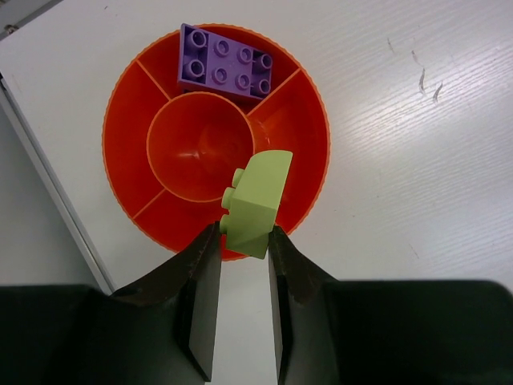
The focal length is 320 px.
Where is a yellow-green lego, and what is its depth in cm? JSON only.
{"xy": [252, 202], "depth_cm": 13.4}
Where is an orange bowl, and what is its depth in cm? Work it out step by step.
Location: (171, 156)
Opposite edges: (103, 152), (325, 116)
Apparent size = √((325 - 103)² + (152 - 116)²) = 225 px
Real size ≈ 14.7 cm
Distance from the camera = focal length · real size / apparent size = 320 · 14.7 / 225 = 20.9 cm
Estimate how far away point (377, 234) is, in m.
0.29
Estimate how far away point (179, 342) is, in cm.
6.7
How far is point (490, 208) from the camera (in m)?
0.27
